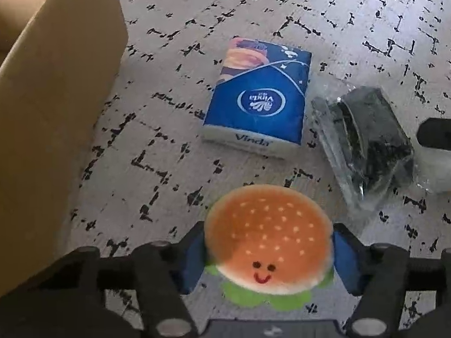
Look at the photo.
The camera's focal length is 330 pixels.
**Question:** Give me the width of the blue Vinda tissue pack at pixel <256, 111>, please. Roughly is fine.
**Answer:** Probably around 5 centimeters.

**Question:** If I'm looking through this camera, how far away is the cardboard box at pixel <22, 159>? Roughly is fine.
**Answer:** That's 9 centimeters.

**Question:** distance camera the blue Vinda tissue pack at pixel <256, 111>
Roughly is fine.
**Answer:** The blue Vinda tissue pack at pixel <256, 111> sits about 17 centimeters away.

**Question:** Please estimate how far the cardboard box at pixel <22, 159> lies from the blue Vinda tissue pack at pixel <256, 111>. Roughly is fine.
**Answer:** Roughly 11 centimeters in a straight line.

